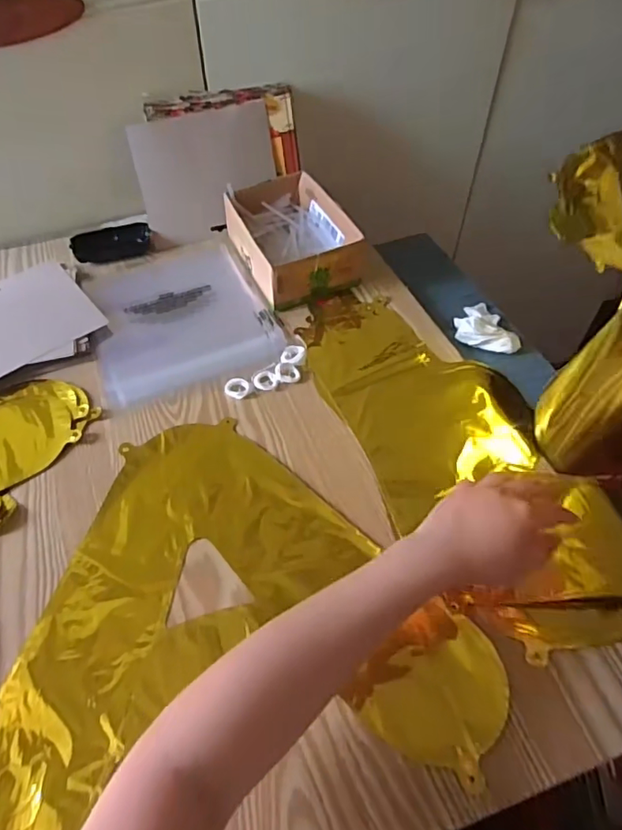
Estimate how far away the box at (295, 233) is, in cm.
72.9
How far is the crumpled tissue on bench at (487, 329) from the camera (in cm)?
64.7
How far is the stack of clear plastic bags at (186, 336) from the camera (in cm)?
68.2
